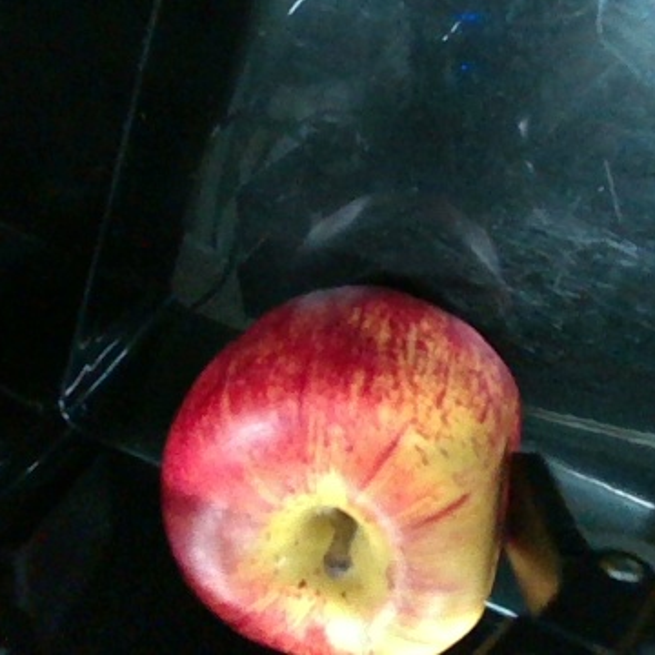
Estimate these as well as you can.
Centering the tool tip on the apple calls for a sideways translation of 0.8 cm right.
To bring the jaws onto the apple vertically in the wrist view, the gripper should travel 2.9 cm up.
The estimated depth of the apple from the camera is 11.7 cm.
